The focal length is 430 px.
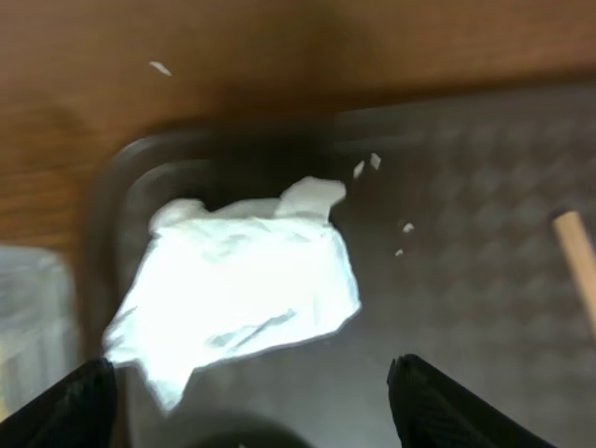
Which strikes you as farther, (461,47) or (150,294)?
(461,47)

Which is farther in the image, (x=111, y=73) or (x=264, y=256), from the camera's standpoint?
(x=111, y=73)

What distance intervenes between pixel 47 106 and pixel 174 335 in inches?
5.35

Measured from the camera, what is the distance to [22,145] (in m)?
0.207

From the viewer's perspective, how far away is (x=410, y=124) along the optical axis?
20.6 cm

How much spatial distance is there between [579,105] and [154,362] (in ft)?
0.749

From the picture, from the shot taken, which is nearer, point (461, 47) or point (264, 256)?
point (264, 256)

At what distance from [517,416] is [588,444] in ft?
0.102

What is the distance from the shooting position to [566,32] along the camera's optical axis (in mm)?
212

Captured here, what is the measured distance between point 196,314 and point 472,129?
153 mm

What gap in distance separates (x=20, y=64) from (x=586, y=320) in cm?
30.3

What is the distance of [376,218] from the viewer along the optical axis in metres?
0.203

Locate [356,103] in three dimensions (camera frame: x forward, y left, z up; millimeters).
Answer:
(209, -28, 58)

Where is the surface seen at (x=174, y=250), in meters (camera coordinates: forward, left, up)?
(0.182, 0.055, -0.011)

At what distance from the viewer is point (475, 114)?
0.205m

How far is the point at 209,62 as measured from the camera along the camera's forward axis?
21.0 centimetres

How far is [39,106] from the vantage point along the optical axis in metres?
0.209

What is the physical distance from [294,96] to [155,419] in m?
0.171

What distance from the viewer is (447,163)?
204 mm

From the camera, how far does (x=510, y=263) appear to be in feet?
0.661

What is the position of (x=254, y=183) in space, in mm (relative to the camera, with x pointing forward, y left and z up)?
(204, 21, 19)
